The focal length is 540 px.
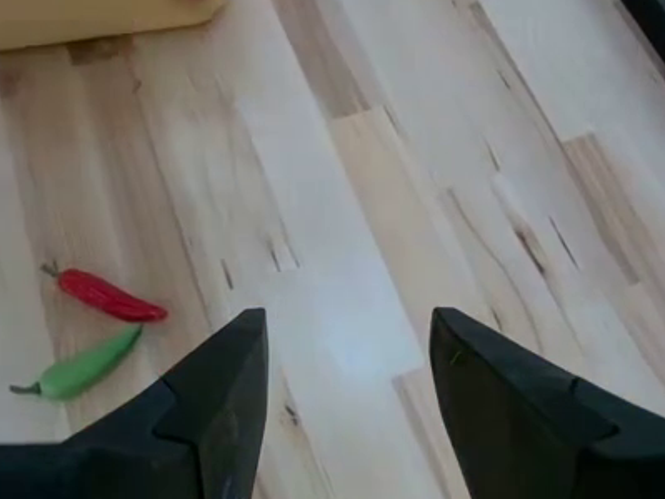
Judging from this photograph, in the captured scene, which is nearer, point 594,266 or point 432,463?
point 432,463

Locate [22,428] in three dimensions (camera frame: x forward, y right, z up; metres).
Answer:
(0.248, -0.148, -0.085)

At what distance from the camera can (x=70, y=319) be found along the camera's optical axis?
0.268 metres

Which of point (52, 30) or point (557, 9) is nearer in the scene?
point (52, 30)

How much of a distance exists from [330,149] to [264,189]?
0.153 feet

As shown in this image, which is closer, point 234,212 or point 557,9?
point 234,212

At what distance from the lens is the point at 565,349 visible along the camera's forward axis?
291 mm

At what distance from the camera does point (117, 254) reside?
0.924 ft

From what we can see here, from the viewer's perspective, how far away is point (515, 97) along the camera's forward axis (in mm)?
341

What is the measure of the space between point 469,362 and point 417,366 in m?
0.198

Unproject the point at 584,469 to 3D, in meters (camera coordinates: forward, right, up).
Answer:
(0.060, 0.027, -0.024)

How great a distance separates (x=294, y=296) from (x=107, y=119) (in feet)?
0.499

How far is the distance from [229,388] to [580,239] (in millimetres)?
286

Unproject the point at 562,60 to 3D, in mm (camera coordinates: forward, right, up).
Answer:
(354, 148, 122)

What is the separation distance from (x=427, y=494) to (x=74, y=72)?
306mm

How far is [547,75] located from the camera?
348 mm

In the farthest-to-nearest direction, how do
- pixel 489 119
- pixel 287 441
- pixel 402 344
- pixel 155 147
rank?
pixel 489 119, pixel 155 147, pixel 402 344, pixel 287 441

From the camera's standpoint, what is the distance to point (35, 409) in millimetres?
252

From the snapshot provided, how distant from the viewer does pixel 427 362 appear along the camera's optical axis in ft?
0.921

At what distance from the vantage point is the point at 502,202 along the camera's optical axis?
31.6 centimetres

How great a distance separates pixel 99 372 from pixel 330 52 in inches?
9.08

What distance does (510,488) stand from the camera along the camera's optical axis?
0.076m

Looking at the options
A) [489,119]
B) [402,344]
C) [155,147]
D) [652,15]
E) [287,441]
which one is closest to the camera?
[287,441]
